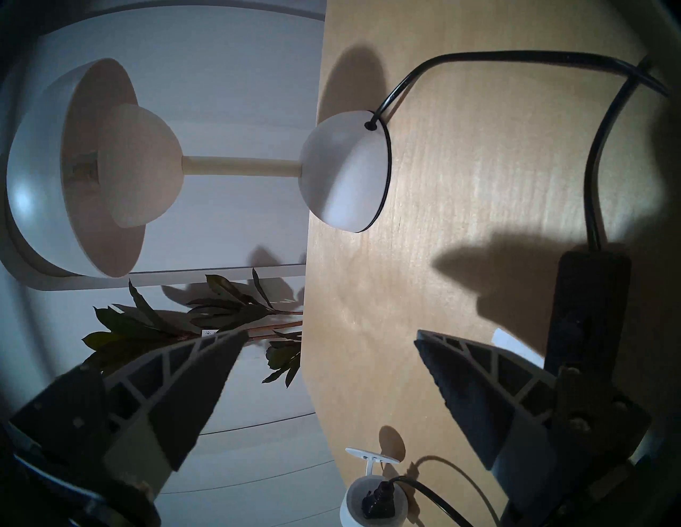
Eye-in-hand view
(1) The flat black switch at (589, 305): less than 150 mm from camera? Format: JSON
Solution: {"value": true}
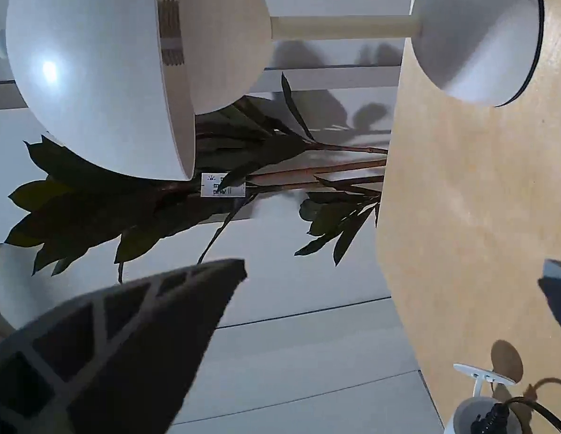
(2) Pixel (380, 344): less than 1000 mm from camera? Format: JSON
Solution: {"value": false}
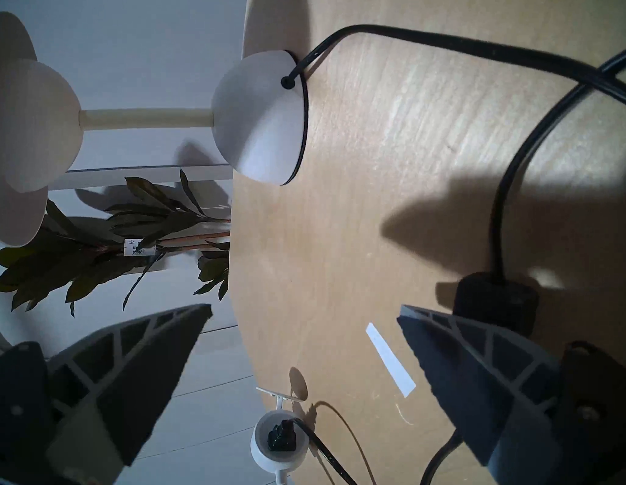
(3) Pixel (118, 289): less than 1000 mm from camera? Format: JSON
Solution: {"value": false}
